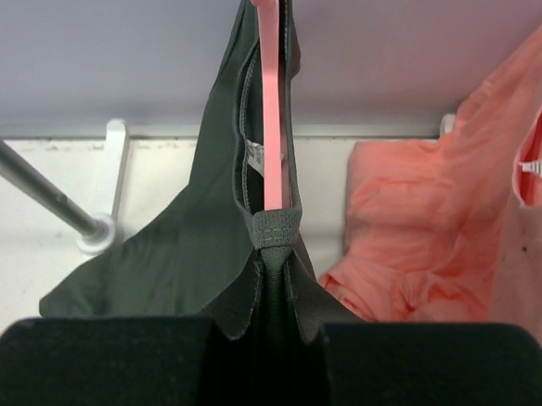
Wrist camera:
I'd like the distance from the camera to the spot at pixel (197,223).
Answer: Roughly 49.3 cm
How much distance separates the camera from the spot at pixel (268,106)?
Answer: Roughly 14.4 cm
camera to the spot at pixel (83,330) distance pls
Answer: Roughly 3.4 cm
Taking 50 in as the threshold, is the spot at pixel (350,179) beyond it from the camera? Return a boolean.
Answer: False
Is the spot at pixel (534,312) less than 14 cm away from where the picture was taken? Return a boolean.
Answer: False
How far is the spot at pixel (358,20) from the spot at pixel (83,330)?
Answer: Roughly 45.8 cm
